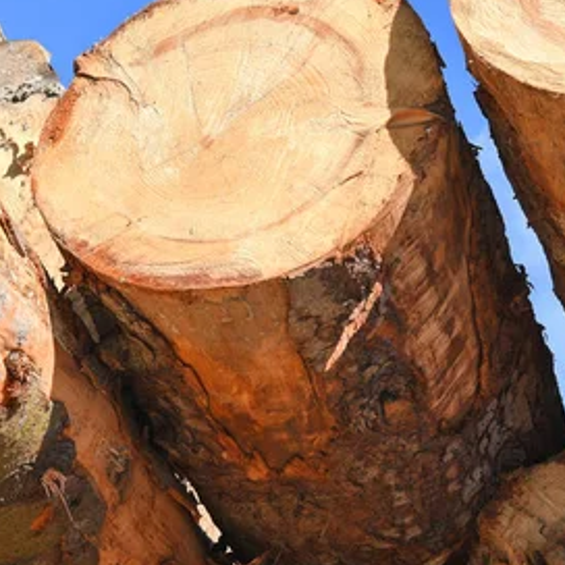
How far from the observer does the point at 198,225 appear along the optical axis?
2.86 meters

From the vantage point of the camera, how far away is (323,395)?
2.91 m

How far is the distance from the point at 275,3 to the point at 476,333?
0.69 metres

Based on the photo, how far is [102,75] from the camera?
10.2 ft

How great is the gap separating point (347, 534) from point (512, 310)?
516 millimetres

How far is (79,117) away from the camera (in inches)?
121

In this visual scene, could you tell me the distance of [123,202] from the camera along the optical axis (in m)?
2.93

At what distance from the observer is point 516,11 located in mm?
2871

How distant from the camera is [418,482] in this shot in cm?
309

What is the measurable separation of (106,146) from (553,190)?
0.77 meters

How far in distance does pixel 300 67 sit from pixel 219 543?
102cm

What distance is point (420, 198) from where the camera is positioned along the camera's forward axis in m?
2.87

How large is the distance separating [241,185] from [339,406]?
41 centimetres

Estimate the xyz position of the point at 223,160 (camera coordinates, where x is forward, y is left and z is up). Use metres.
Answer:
(2.95, 0.10, 0.21)

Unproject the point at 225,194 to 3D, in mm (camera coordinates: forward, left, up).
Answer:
(2900, 96, 147)

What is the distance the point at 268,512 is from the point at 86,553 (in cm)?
37

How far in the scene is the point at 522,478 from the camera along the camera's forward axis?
318cm

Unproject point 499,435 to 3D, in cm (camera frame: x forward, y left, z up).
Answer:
(321, -40, -28)
